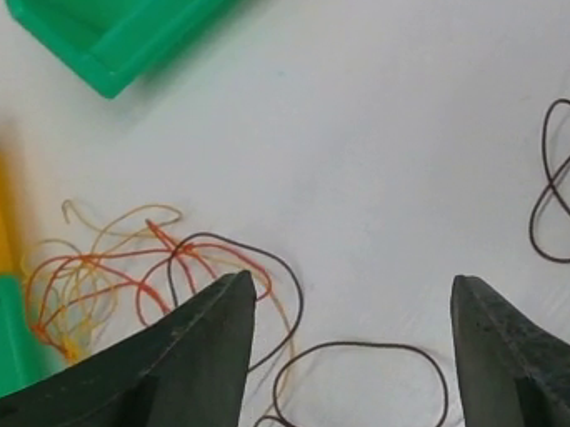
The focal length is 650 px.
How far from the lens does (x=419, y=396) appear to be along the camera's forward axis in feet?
1.014

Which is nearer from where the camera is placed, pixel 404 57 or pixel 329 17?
pixel 404 57

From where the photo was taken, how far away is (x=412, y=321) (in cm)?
31.7

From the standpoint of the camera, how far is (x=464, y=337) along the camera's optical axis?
11.4cm

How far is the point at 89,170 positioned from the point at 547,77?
11.41 inches

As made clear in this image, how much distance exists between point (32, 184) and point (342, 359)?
25.6 cm

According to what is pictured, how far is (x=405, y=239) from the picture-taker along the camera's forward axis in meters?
0.325

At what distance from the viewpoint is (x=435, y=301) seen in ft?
1.024

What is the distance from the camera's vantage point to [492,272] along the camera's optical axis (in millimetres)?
301

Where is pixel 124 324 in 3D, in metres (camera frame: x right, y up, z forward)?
(-0.094, -0.066, 0.405)

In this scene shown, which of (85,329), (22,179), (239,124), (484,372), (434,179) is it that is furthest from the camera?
(22,179)

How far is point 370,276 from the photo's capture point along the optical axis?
1.087ft

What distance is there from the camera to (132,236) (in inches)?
16.13

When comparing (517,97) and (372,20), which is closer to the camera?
(517,97)

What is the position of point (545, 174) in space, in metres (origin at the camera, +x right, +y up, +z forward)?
(0.123, 0.018, 0.294)

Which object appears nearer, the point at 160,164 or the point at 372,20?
the point at 372,20

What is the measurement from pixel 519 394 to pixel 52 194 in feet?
1.377

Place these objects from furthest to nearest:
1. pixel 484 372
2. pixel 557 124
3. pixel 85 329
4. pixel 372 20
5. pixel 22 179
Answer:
pixel 22 179 → pixel 85 329 → pixel 372 20 → pixel 557 124 → pixel 484 372

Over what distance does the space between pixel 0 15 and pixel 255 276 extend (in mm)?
302

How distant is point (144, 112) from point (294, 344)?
0.180 meters

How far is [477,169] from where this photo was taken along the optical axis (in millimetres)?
312

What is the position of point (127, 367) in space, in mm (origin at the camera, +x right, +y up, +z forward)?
(-21, -21, 94)

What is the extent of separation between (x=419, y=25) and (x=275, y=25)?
89 millimetres
